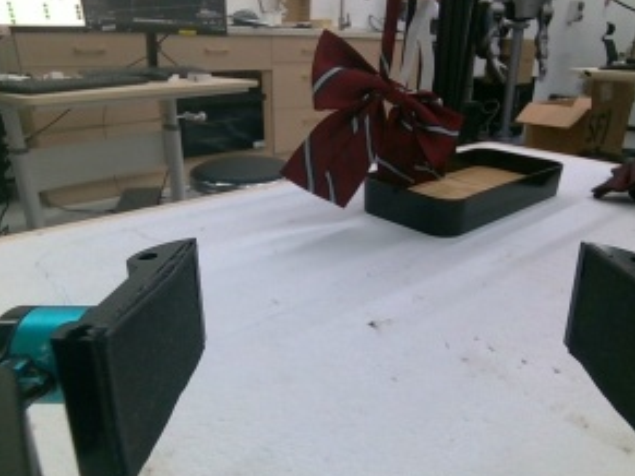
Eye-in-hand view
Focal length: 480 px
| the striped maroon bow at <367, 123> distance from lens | 0.35 metres |
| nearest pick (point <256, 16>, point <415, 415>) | Point <415, 415> |
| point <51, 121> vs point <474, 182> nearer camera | Point <474, 182> |
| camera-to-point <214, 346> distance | 0.23 metres |
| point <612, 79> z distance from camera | 1.87 metres |
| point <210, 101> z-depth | 2.67 metres |
